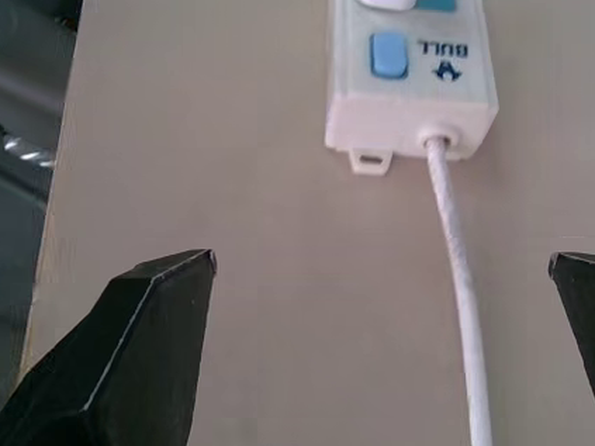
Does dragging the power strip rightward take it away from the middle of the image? yes
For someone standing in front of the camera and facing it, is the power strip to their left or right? left
